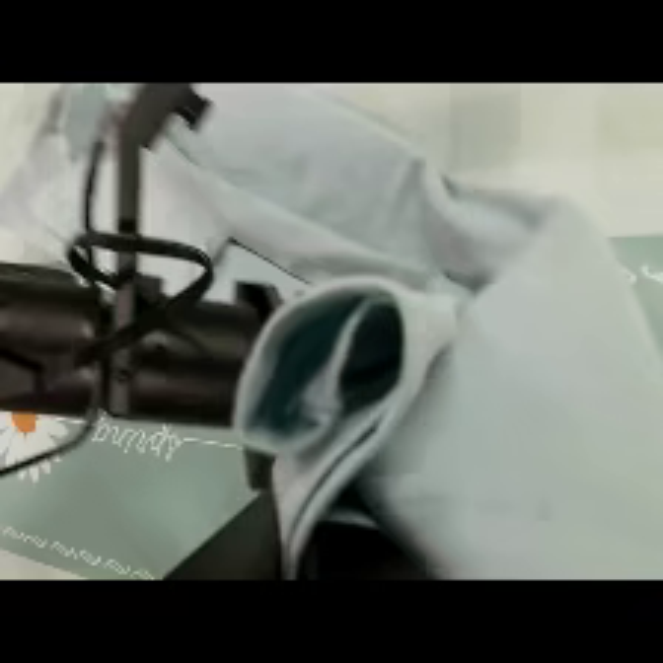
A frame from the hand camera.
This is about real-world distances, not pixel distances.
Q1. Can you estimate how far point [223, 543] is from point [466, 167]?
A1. I get 30 centimeters.

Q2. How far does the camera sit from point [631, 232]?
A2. Looks like 34 centimeters.

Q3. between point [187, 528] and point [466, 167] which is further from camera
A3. Point [187, 528] is the more distant one.

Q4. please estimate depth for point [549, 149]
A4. 36 centimeters from the camera.

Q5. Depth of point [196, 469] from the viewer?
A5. I'd say 50 centimeters.

